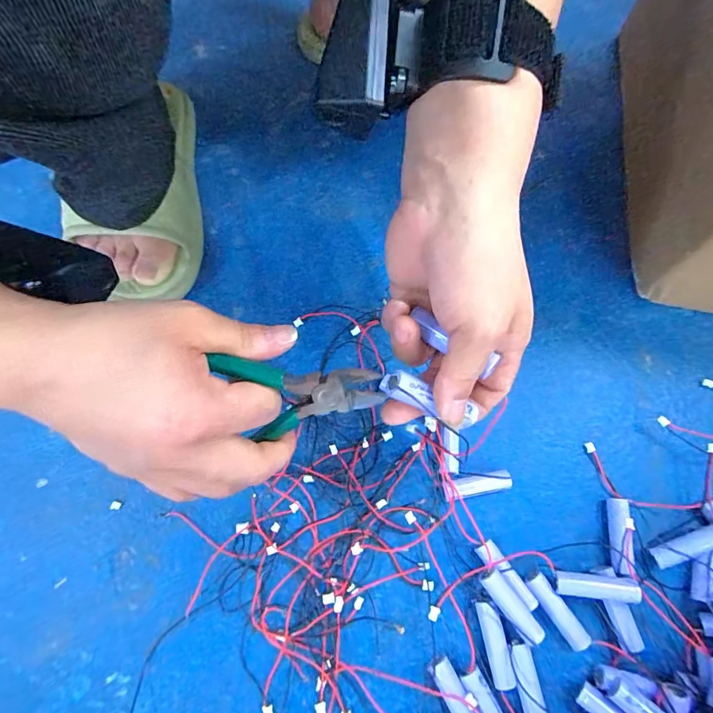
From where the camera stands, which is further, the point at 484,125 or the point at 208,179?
the point at 208,179

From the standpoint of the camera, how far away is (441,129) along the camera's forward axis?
0.183 metres

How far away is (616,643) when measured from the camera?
285 mm

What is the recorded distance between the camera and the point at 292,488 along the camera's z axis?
0.316 m

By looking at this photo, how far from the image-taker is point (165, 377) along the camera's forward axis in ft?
0.550

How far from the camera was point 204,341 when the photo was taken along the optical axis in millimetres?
191

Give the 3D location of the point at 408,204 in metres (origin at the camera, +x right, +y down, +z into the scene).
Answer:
(0.024, -0.070, 0.200)

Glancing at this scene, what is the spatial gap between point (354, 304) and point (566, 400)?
0.188 metres

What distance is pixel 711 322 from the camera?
15.09 inches

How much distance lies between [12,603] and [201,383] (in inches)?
10.37

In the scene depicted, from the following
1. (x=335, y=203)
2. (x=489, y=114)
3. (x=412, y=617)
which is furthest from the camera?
(x=335, y=203)

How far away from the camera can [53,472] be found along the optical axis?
0.324 meters

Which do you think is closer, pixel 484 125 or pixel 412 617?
pixel 484 125

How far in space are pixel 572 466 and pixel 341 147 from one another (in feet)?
1.187

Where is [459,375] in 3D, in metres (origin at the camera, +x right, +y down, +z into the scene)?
(0.046, 0.008, 0.194)

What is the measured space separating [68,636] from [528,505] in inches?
13.02

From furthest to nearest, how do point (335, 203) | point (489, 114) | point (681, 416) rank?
point (335, 203) > point (681, 416) > point (489, 114)

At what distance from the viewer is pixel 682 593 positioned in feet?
0.994

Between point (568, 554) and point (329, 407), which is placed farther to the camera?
point (568, 554)

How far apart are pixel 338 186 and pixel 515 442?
286 millimetres

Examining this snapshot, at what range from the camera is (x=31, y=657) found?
282mm

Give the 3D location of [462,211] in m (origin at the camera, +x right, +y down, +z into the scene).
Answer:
(0.044, -0.061, 0.181)

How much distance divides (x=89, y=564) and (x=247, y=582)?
0.372 ft
